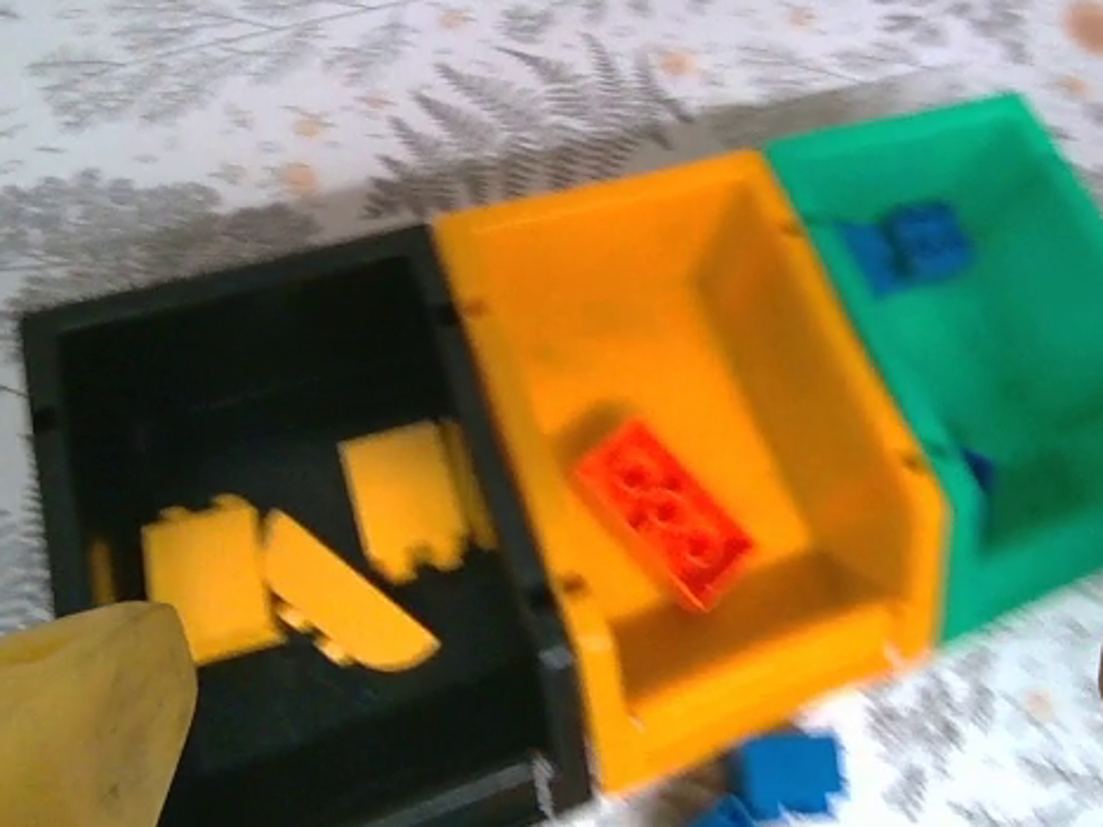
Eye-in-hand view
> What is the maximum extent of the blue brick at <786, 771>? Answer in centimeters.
3.3 cm
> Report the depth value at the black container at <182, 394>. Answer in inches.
12.4 in
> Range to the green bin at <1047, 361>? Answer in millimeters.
379 mm
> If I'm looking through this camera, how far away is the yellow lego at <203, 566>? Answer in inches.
10.9 in
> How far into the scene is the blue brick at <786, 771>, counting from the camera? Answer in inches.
11.1 in
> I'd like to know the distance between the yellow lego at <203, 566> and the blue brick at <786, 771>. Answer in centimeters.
18.9 cm
